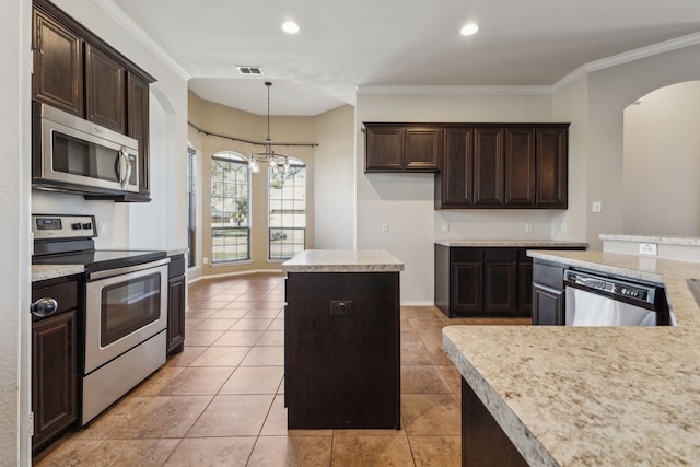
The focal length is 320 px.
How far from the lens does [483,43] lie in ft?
10.9

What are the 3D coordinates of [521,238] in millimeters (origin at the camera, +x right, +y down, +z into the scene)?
(2325, 74, 4387)

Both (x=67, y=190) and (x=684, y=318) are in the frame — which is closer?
(x=684, y=318)

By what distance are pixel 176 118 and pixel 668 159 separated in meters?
5.81

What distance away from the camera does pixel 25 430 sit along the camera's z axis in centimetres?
108

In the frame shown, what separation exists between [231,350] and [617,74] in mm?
5037

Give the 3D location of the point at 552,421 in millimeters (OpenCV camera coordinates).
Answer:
(266, 247, 424)

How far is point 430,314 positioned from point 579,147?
2684mm

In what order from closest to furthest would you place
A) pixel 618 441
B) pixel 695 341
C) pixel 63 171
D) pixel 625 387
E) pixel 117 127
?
pixel 618 441 → pixel 625 387 → pixel 695 341 → pixel 63 171 → pixel 117 127

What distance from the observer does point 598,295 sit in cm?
194

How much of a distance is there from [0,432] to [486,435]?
50.9 inches

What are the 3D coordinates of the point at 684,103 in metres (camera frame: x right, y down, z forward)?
(3.94, -1.53, 3.80)

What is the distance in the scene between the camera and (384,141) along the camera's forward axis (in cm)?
406

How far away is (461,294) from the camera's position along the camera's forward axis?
3850 millimetres

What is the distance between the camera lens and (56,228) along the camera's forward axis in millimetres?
2168

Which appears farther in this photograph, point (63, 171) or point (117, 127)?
point (117, 127)

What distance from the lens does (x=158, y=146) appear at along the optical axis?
3.67m

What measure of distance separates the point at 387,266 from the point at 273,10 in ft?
8.29

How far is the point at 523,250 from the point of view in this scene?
3.82 m

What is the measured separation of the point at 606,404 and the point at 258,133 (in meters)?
7.29

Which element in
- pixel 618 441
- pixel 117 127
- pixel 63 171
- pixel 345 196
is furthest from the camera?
pixel 345 196

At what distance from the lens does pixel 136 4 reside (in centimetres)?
275
